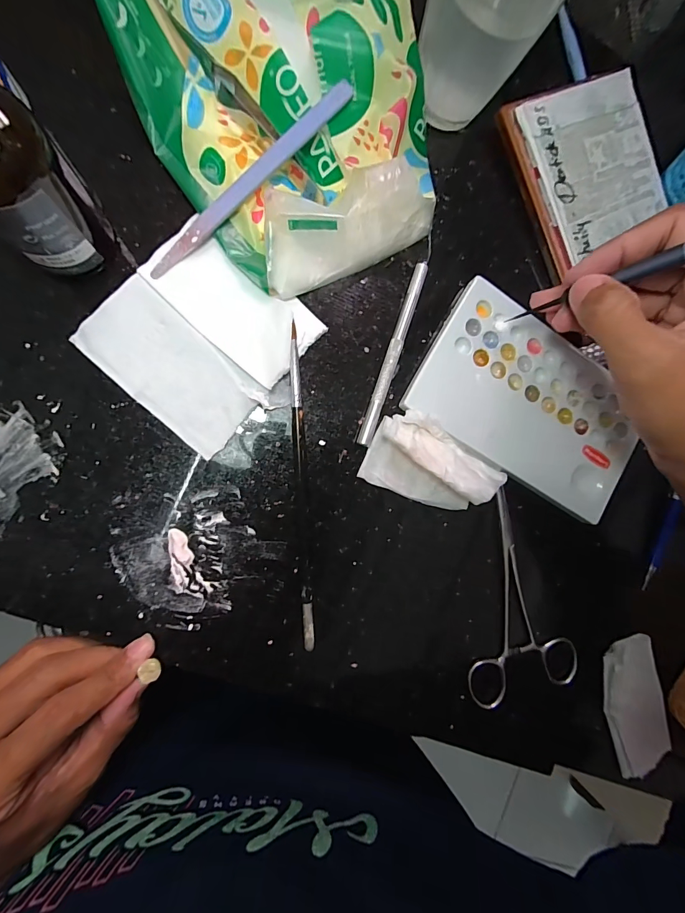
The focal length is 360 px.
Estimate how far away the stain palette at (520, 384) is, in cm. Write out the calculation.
Opposite edges: (436, 336), (627, 464)
True size parallel to the image plane ≈ 14.6 cm
Size in the image = sqrt((627 - 436)^2 + (464 - 336)^2) = 230 px
Distance from the camera = focal length * true size / size in the image = 360 * 14.6 / 230 = 22.9 cm
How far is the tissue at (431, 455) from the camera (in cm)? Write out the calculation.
Opposite edges: (373, 436), (494, 497)
True size parallel to the image plane ≈ 8.1 cm
Size in the image = sqrt((494 - 373)^2 + (497 - 436)^2) = 136 px
Distance from the camera = focal length * true size / size in the image = 360 * 8.1 / 136 = 21.4 cm
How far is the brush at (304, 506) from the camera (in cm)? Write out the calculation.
Opposite edges: (294, 322), (310, 651)
True size parallel to the image plane ≈ 19.0 cm
Size in the image = sqrt((310 - 294)^2 + (651 - 322)^2) = 329 px
Distance from the camera = focal length * true size / size in the image = 360 * 19.0 / 329 = 20.8 cm
